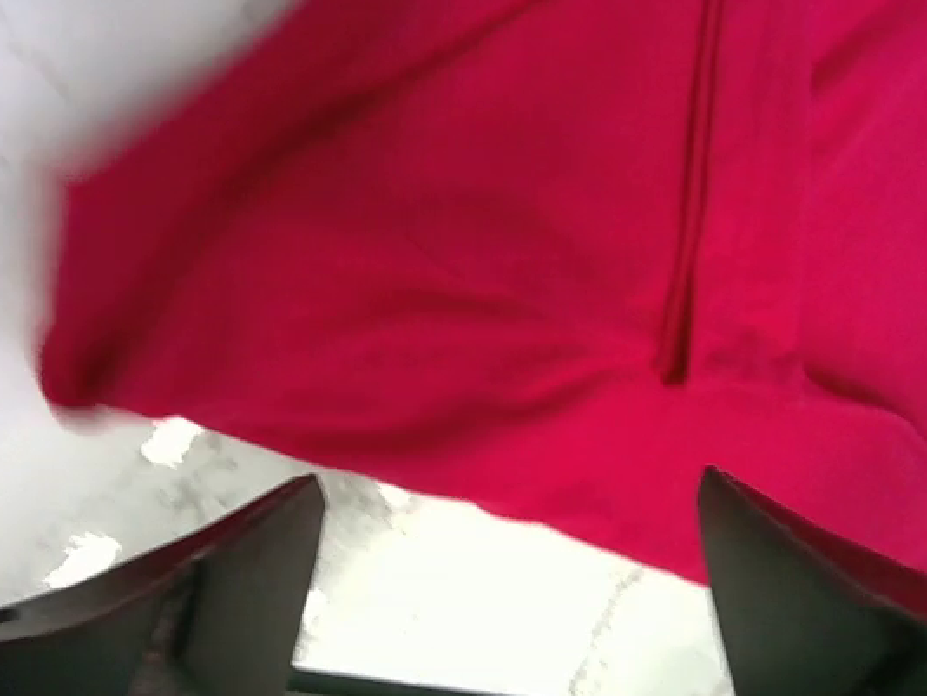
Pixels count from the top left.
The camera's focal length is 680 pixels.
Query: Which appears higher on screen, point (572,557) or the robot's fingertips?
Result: the robot's fingertips
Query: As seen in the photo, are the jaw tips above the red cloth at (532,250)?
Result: no
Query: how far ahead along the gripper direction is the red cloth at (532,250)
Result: 7.7 centimeters
